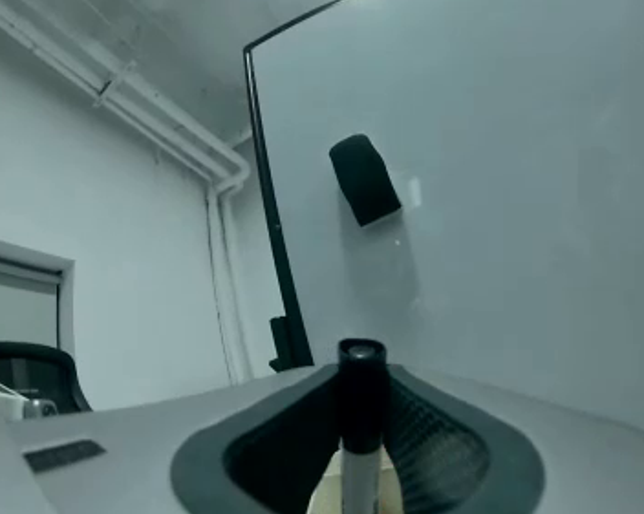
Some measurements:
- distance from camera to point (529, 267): 0.24 meters
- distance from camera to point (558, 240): 0.23 meters
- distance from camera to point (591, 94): 0.22 meters
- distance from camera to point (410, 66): 0.34 meters
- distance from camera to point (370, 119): 0.34 meters
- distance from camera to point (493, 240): 0.26 meters
